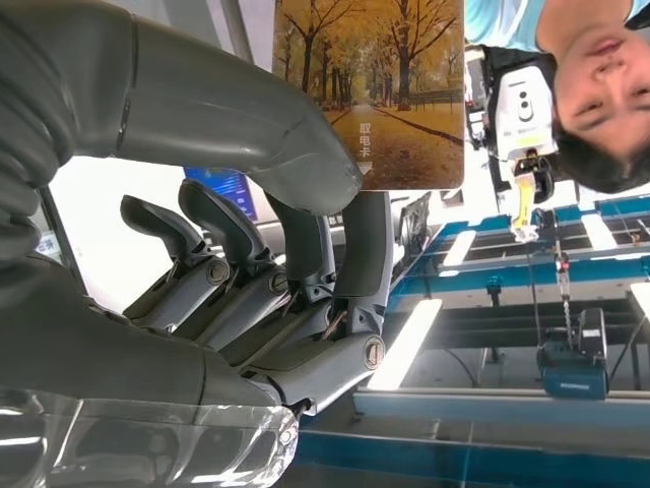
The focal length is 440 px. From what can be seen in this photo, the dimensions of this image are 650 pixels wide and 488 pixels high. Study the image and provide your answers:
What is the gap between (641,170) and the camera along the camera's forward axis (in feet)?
2.027

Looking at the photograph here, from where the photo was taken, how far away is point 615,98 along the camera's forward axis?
59.1cm

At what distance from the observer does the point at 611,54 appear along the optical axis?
1.905 ft

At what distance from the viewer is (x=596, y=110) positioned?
0.609 meters
